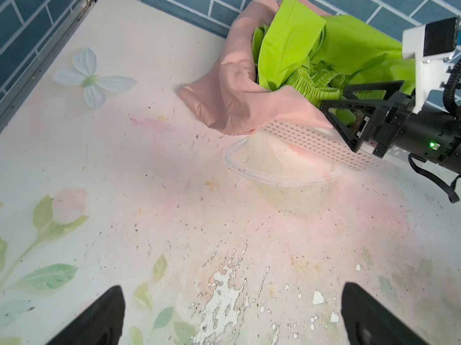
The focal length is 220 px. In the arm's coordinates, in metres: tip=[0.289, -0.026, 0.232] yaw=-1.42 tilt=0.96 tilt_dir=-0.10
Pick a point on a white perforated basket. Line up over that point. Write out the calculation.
White perforated basket: at (323, 142)
Going straight down, the gripper lands at: (169, 286)
Error right in the picture ≈ 0.238 m
Error up in the picture ≈ 0.213 m
Picture right, in the arm's axes = (cos(yaw), sin(yaw)) = (cos(-1.42), sin(-1.42)) = (0.150, -0.989)
Picture up, in the arm's axes = (-sin(yaw), cos(yaw)) = (0.989, 0.150)
Move = error right × picture right + error up × picture up = 0.238 × (0.150, -0.989) + 0.213 × (0.989, 0.150) = (0.246, -0.203) m
New position = tip + move = (0.289, -0.026) + (0.246, -0.203) = (0.535, -0.229) m
Length of the move = √(0.246² + (-0.203)²) = 0.319 m
Lined up before moving (within 0.02 m)? 0.319 ≥ 0.02, so no
